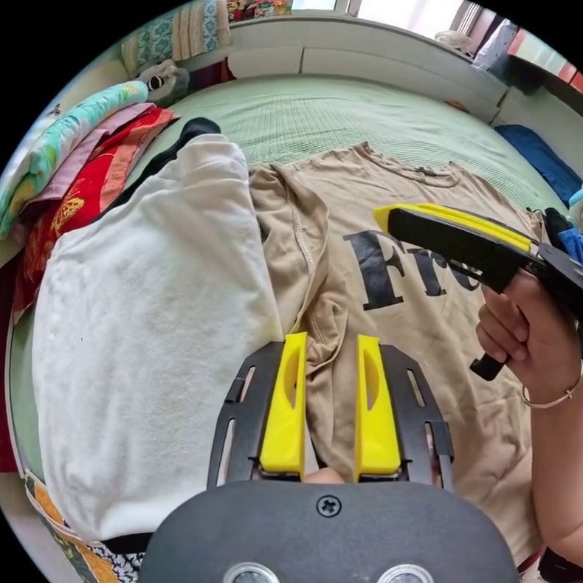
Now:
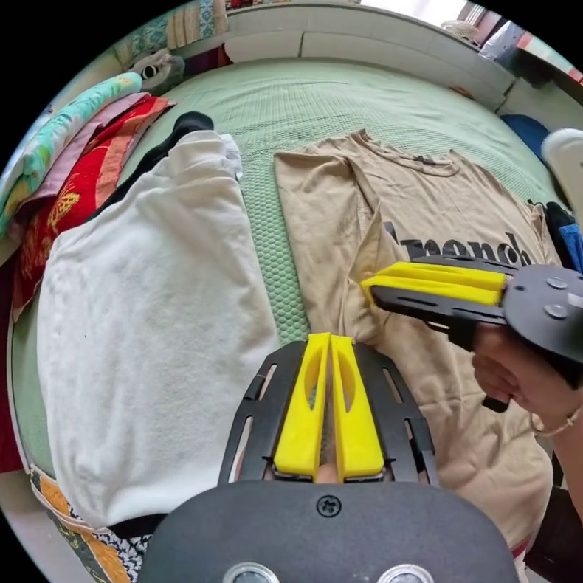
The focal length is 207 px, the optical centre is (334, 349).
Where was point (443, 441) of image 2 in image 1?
[459, 451]
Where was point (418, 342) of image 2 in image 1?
[429, 350]
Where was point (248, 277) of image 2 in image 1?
[256, 281]
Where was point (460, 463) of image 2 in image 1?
[479, 475]
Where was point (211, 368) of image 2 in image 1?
[213, 377]
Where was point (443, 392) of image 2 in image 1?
[456, 403]
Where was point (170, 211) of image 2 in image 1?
[177, 213]
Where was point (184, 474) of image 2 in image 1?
[182, 492]
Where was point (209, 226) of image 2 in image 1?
[216, 227]
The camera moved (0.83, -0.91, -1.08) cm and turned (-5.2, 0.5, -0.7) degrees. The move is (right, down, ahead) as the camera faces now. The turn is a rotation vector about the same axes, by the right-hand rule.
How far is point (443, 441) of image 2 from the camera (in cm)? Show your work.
In image 1: (459, 451)
Lens distortion: too large to triangulate
Estimated depth ≈ 25.0 cm
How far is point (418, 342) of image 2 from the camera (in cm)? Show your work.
In image 1: (429, 350)
Lens distortion: too large to triangulate
Estimated depth ≈ 25.7 cm
